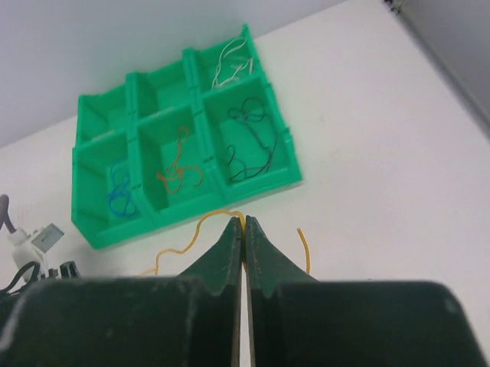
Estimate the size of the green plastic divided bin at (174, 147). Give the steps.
Actual size: about 35.8 cm
Edge pixels: (72, 176), (276, 102)
Apparent size = sqrt((276 - 72)^2 + (176 - 102)^2) = 217 px
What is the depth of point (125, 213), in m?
0.53
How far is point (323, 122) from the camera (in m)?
0.50
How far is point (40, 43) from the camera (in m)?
0.54
